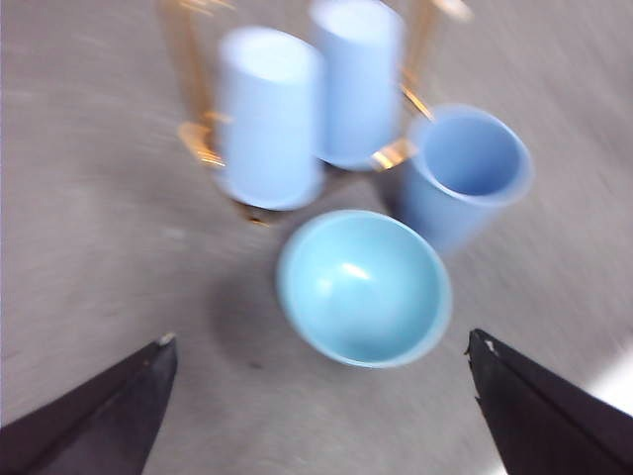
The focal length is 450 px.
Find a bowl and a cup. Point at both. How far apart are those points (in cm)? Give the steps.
Bowl: at (363, 286), depth ~ 37.2 cm
Cup: at (469, 170), depth ~ 36.9 cm
Difference across the image ~ 12.9 cm
Depth difference = 37.2 - 36.9 = 0.3 cm
Distance = sqrt(difference across the image**2 + depth difference**2) = sqrt(12.9**2 + 0.3**2) = 12.9 cm
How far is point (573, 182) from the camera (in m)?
0.457
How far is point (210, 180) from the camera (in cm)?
42.4
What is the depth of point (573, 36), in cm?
56.6
